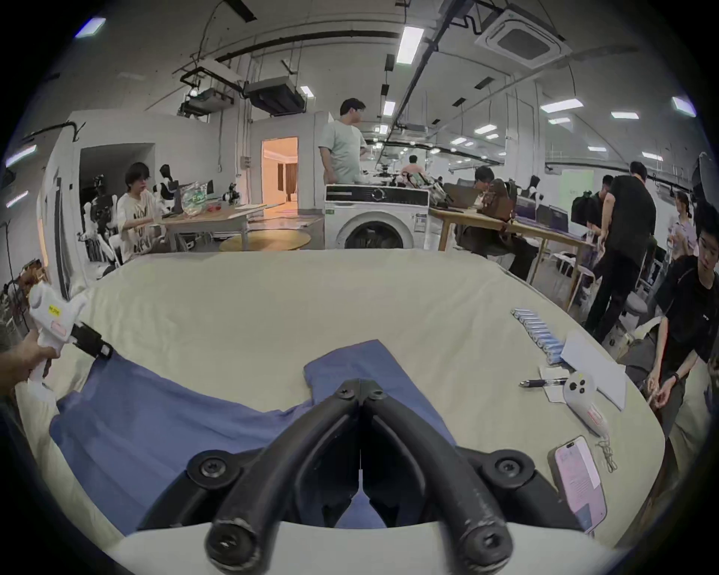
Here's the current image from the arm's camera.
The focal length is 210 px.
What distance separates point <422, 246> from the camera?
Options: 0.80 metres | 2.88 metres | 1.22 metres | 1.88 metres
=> 1.22 metres
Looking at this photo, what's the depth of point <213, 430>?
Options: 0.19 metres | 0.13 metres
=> 0.19 metres
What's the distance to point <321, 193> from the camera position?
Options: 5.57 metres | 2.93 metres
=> 5.57 metres
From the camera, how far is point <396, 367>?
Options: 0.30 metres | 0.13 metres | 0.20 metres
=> 0.30 metres
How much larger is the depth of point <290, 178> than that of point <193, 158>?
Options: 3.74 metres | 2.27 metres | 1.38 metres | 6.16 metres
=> 2.27 metres
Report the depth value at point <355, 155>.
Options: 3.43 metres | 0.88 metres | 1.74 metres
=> 1.74 metres
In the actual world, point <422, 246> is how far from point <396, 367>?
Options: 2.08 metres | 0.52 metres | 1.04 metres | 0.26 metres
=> 1.04 metres
